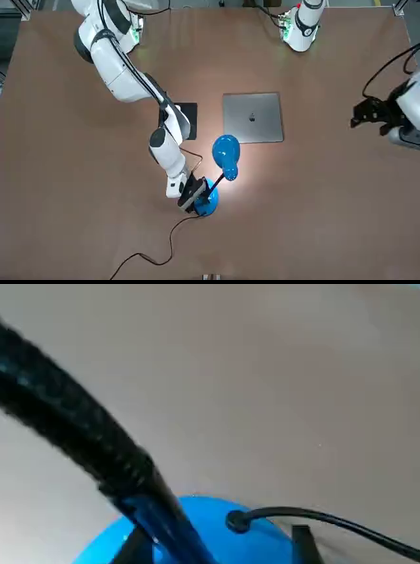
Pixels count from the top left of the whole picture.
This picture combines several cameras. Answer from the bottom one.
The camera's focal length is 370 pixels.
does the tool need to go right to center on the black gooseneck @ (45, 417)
no
